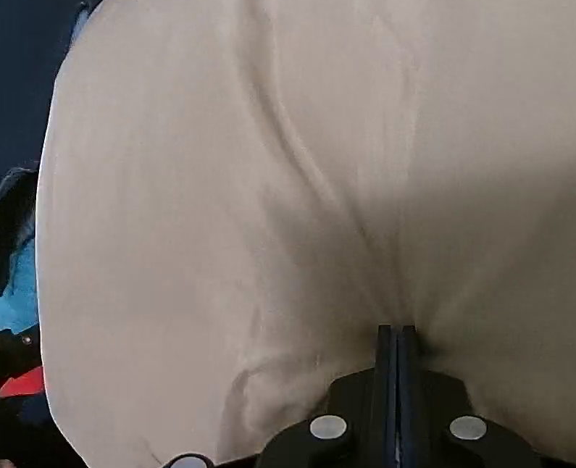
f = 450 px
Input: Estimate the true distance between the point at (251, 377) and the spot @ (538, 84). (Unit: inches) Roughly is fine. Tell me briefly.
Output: My estimate is 4 inches.
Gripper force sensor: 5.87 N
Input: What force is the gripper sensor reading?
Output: The gripper force sensor reads 5.87 N.
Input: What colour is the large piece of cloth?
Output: The cloth is a pale beige.
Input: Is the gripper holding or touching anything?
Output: Its closed fingers appear to be touching or pinching the wrinkled fabric.
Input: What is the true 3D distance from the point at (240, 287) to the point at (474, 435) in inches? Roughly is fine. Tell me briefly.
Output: Straight line: 3 inches.
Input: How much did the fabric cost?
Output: Can't tell from the photo.
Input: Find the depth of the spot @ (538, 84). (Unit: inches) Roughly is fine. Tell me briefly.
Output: The spot @ (538, 84) sits about 4 inches away.
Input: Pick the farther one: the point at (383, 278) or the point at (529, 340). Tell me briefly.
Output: The point at (383, 278), by depth.
